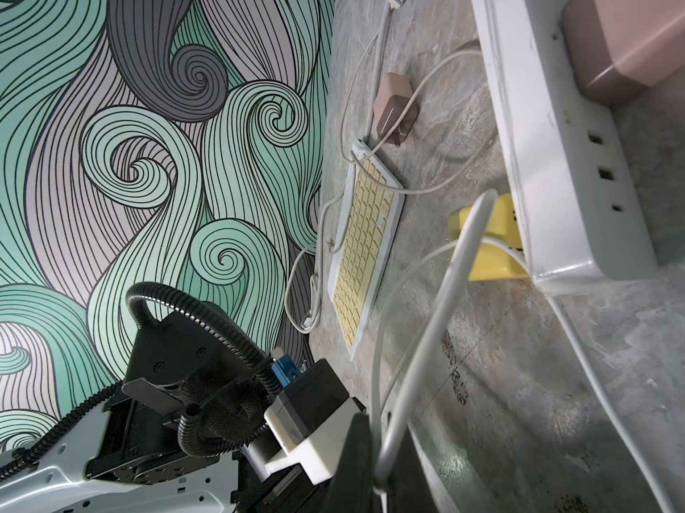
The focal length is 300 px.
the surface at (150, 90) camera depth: 22.5 inches
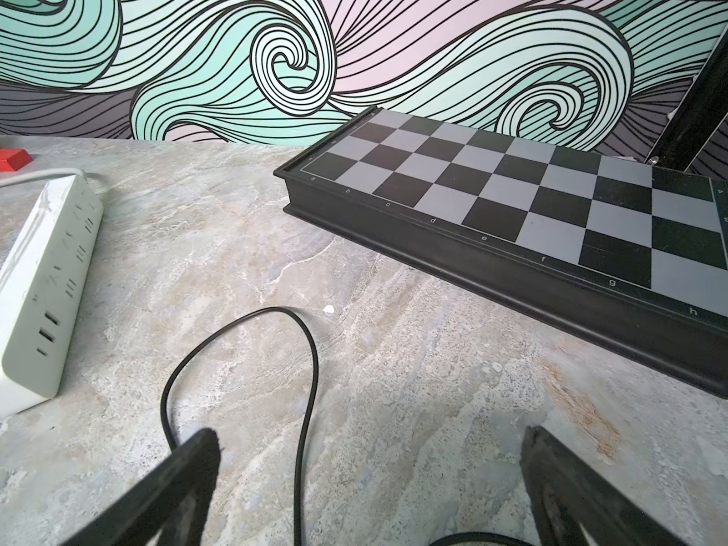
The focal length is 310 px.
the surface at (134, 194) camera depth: 13.7 inches
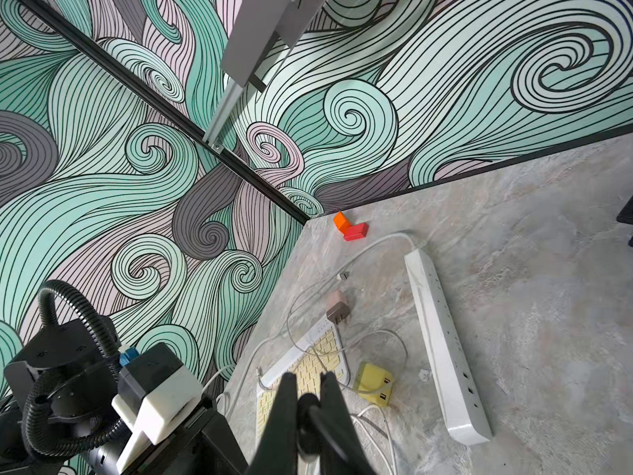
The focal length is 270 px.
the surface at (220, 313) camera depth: 31.0 inches
